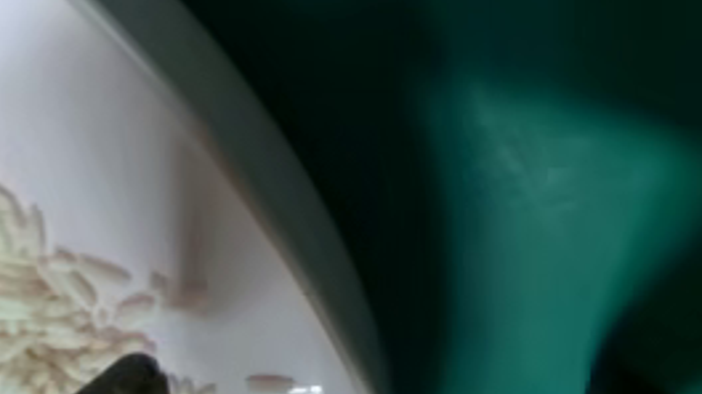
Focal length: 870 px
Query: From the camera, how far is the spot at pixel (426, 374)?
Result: Approximately 0.107 m
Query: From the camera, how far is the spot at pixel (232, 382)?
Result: Approximately 0.102 m
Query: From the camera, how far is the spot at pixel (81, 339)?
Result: Approximately 0.103 m
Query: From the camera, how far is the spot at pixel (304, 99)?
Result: Approximately 0.089 m
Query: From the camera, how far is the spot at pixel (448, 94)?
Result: Approximately 0.085 m
